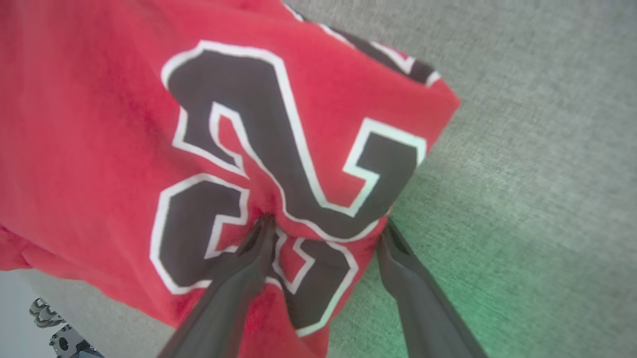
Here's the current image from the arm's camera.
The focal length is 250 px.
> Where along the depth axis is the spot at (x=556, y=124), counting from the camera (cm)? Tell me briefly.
Measured from the camera, the spot at (x=556, y=124) is 7.3 centimetres away.
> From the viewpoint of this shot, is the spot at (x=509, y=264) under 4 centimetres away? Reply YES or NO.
NO
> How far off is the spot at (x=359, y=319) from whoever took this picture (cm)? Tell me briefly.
From the viewpoint of this photo, the spot at (x=359, y=319) is 9.1 centimetres away.
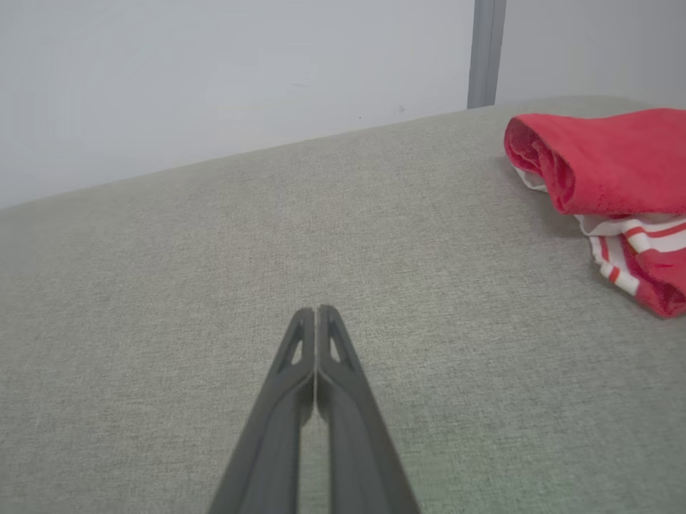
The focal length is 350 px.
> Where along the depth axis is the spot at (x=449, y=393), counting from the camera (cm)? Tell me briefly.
Measured from the camera, the spot at (x=449, y=393) is 15.8 centimetres away.
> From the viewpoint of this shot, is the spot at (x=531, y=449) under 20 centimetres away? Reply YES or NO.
YES
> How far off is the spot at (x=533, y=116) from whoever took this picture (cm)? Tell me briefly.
From the viewpoint of this photo, the spot at (x=533, y=116) is 24.0 centimetres away.
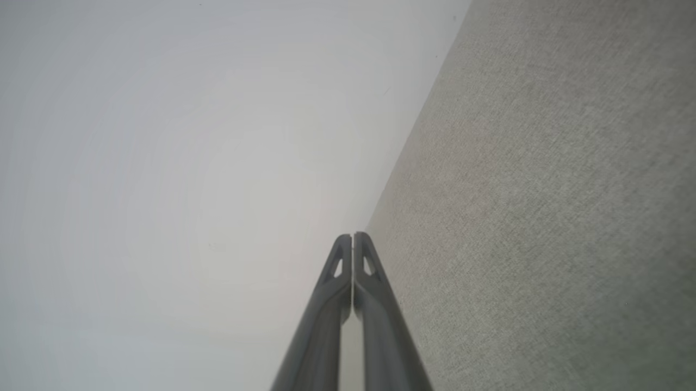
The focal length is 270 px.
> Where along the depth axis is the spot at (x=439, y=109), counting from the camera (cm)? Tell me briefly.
Measured from the camera, the spot at (x=439, y=109) is 30.1 centimetres away.
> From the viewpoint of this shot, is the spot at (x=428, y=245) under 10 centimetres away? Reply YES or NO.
NO
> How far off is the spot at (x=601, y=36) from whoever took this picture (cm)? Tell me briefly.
From the viewpoint of this photo, the spot at (x=601, y=36) is 13.7 centimetres away.
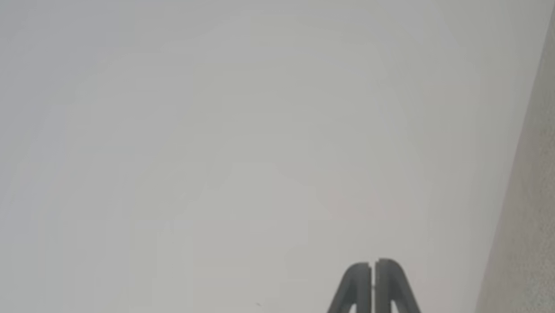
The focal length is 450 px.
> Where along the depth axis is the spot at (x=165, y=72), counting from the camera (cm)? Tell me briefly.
Measured from the camera, the spot at (x=165, y=72) is 49.4 centimetres away.
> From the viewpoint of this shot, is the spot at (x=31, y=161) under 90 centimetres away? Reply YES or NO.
YES
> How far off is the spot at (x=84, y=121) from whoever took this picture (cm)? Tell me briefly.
From the viewpoint of this photo, the spot at (x=84, y=121) is 51.9 centimetres away.
